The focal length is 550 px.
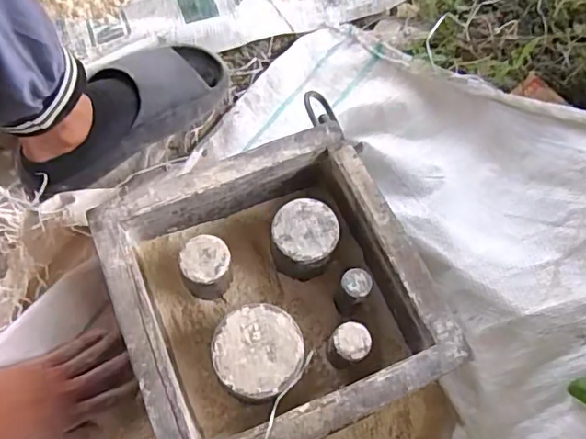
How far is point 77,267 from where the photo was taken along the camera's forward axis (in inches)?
21.03

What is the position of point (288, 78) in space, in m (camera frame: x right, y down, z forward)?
(-0.006, -0.173, 0.669)

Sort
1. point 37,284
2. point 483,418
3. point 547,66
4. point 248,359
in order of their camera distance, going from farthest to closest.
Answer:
1. point 547,66
2. point 37,284
3. point 483,418
4. point 248,359

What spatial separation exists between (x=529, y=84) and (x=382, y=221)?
1.048 feet

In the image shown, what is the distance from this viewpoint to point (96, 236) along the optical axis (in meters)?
0.464

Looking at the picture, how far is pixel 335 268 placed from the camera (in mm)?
523

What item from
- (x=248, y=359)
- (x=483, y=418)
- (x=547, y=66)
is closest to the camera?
(x=248, y=359)

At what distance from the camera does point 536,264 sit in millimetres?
493

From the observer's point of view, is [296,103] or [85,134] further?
[296,103]

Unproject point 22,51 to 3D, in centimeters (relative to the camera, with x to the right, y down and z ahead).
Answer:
(-19.6, -12.2, 39.6)

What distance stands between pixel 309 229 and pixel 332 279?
7.1 cm

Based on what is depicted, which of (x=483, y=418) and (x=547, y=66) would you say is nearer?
(x=483, y=418)

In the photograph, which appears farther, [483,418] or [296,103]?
[296,103]

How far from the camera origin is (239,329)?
0.443 meters

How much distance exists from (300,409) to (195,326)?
142 millimetres

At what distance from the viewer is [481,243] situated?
51.9cm

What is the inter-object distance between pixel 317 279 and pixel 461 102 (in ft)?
0.837

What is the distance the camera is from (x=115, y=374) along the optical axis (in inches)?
20.74

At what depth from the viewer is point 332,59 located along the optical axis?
0.690 m

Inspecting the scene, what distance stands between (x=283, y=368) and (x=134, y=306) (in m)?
0.131

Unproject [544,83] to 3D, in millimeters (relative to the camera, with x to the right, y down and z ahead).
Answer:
(300, -163, 652)

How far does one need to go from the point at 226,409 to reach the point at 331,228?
18.1 cm

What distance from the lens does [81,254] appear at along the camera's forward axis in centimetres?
54.3
